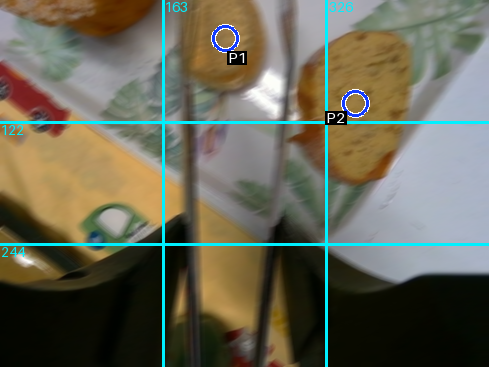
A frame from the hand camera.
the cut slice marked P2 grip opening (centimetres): 7.7
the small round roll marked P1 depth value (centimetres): 20.1
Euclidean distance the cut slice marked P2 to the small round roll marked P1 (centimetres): 10.0
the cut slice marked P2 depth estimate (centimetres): 20.7
